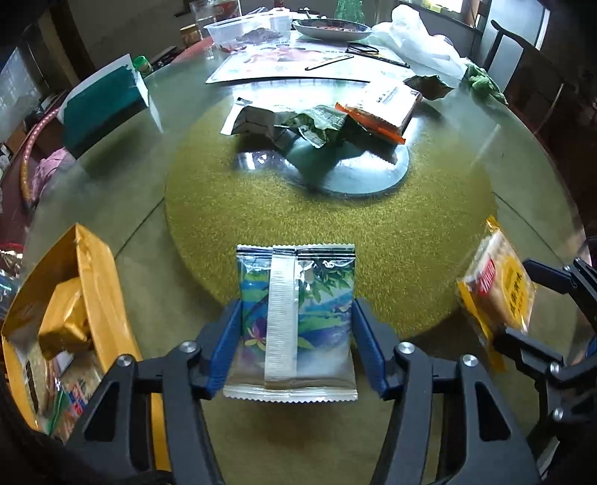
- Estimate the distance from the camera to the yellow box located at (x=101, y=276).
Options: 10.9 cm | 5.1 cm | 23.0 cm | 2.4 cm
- 10.9 cm
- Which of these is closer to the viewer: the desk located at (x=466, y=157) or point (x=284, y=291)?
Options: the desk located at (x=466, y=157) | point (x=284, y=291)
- point (x=284, y=291)
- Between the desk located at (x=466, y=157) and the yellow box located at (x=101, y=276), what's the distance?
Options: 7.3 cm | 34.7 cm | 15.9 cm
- 34.7 cm
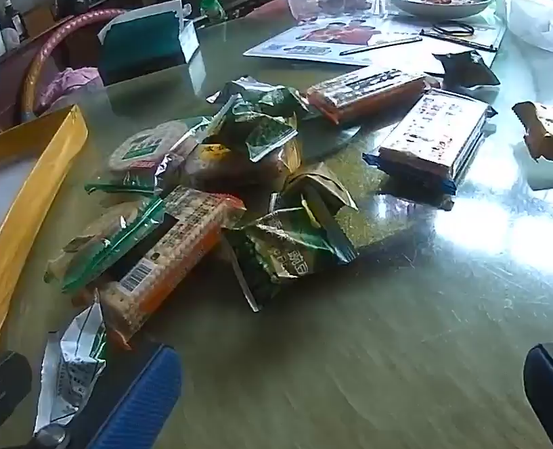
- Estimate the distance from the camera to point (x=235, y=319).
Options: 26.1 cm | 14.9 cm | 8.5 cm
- 26.1 cm
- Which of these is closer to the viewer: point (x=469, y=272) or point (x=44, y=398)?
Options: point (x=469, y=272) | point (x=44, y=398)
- point (x=44, y=398)
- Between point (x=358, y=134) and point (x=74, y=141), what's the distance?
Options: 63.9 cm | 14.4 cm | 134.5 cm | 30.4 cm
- 30.4 cm
